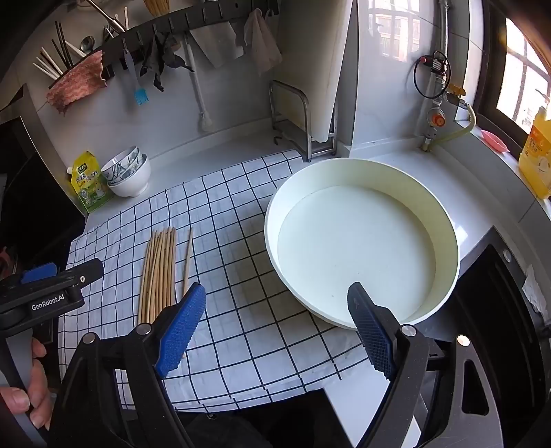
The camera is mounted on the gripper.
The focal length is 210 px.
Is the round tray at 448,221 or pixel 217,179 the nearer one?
the round tray at 448,221
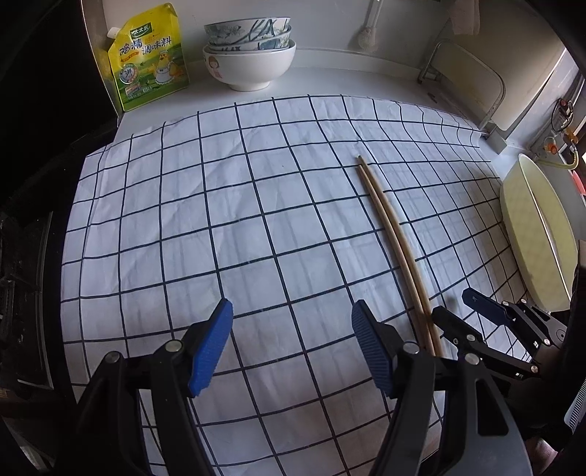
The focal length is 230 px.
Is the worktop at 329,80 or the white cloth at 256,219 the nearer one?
the white cloth
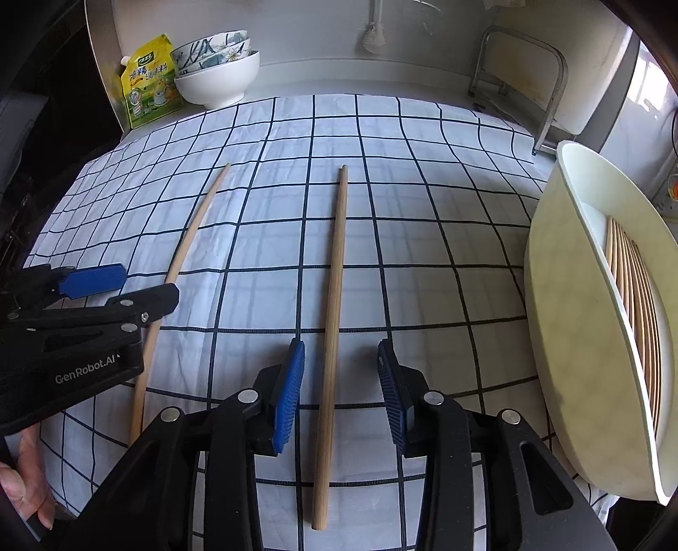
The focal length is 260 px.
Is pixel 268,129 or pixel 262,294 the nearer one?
pixel 262,294
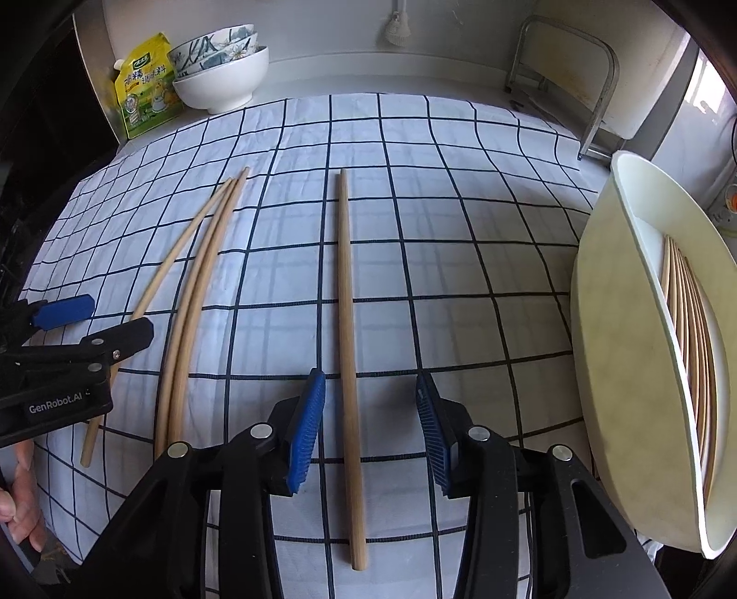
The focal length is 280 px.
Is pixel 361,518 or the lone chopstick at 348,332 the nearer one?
pixel 361,518
